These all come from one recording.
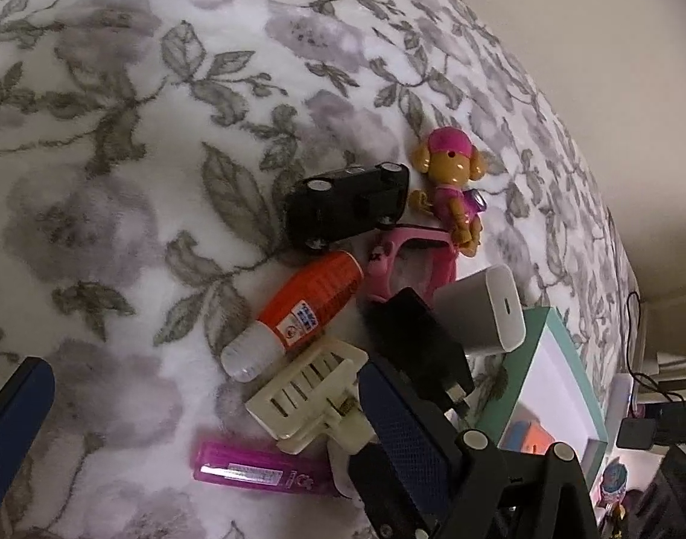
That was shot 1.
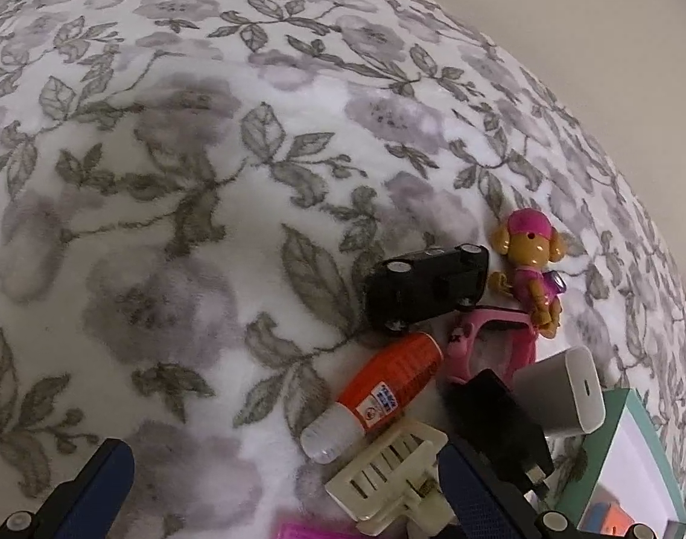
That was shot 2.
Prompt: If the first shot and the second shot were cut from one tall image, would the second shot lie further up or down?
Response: Up.

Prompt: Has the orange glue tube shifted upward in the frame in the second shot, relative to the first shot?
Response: No.

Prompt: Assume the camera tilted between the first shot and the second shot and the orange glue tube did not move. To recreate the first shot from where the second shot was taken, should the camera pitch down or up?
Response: Down.

